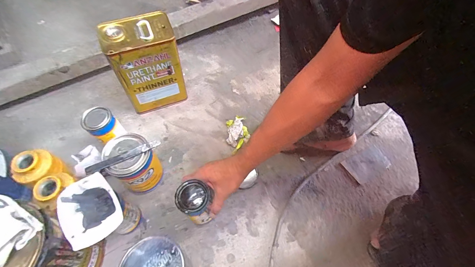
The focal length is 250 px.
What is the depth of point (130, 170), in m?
0.577
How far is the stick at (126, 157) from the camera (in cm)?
56.2
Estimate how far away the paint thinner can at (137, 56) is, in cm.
70.7
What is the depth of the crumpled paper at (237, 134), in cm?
73.0
